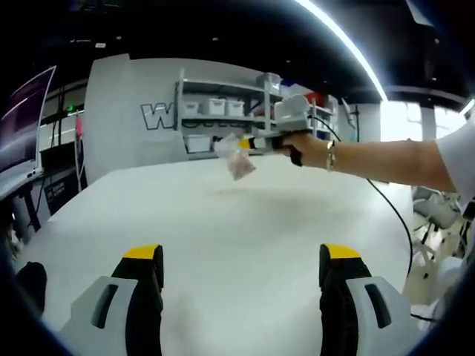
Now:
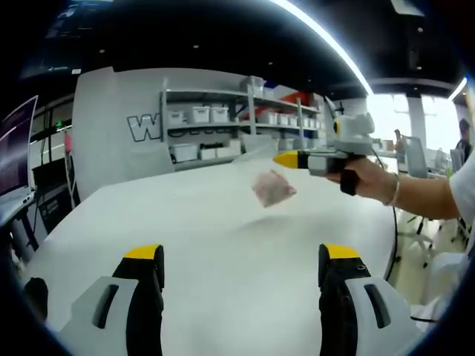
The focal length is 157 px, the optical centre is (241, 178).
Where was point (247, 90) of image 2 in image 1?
[264, 86]
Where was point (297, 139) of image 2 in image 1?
hidden
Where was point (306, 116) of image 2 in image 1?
[320, 116]
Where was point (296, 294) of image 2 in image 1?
hidden
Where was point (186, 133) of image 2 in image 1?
[200, 124]
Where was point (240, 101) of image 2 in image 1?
[256, 96]
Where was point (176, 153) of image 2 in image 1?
[188, 144]
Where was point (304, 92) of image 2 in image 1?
[319, 93]
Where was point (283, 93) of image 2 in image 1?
[299, 93]
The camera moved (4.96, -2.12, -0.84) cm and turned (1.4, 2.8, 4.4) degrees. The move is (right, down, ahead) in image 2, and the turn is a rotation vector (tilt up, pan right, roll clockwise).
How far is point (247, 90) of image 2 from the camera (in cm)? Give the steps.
Same point in image 1: (264, 86)
Lens distortion: too large to triangulate
Estimated depth ≈ 248.7 cm
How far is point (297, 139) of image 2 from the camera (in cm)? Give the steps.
Same point in image 1: hidden, so can't triangulate
Estimated depth ≈ 348.6 cm
